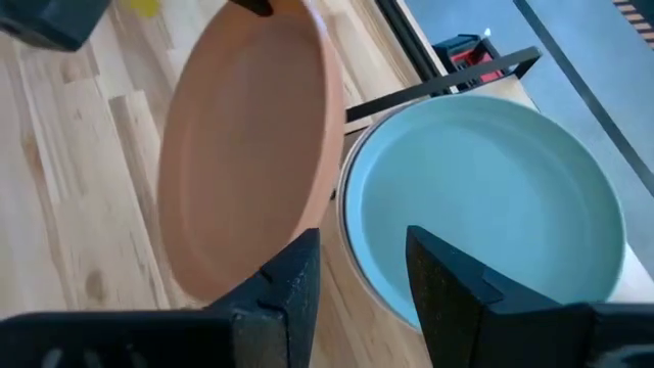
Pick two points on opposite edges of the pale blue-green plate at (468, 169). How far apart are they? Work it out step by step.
True size ~ 18.9 cm
Opposite edges: (345, 225), (609, 185)
Size in pixels = sqrt((609 - 345)**2 + (225 - 185)**2) = 267 px
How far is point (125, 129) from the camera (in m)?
0.41
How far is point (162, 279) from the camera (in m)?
0.37
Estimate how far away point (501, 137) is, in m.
0.27
